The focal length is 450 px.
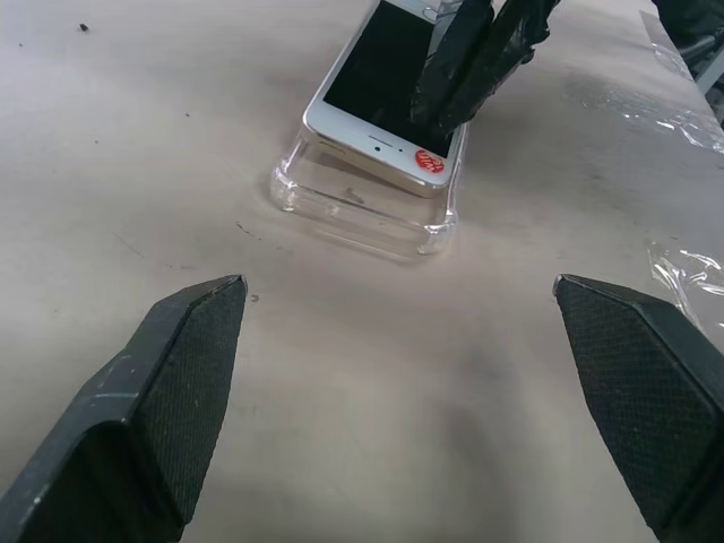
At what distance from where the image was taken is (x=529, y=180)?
0.580 feet

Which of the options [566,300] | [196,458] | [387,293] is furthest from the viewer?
[387,293]

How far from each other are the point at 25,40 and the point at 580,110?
248mm

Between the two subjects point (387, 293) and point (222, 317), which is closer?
point (222, 317)

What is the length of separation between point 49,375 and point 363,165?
0.11 meters

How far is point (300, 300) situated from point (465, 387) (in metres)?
0.05

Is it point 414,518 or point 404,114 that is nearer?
point 414,518

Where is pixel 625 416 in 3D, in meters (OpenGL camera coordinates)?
(0.045, -0.024, -0.075)

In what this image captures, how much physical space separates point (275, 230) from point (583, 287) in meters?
0.09

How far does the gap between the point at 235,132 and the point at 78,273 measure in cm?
7.5

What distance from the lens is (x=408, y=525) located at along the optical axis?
87 millimetres

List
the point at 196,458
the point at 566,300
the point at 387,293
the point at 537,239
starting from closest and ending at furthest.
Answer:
the point at 196,458 < the point at 566,300 < the point at 387,293 < the point at 537,239

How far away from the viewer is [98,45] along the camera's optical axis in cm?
17.5

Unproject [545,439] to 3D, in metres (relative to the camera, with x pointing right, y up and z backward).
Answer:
(0.043, -0.039, -0.104)

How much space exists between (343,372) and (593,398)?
2.12 inches

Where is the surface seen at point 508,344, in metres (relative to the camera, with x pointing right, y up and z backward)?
(0.040, -0.020, -0.121)

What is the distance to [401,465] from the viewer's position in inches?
3.75

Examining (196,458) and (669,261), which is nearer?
(196,458)

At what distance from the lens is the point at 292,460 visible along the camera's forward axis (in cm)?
9.1

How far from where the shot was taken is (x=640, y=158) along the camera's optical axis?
0.681ft

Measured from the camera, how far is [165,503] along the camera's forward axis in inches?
2.48

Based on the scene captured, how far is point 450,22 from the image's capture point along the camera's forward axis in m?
0.14

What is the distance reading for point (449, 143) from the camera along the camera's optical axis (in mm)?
162
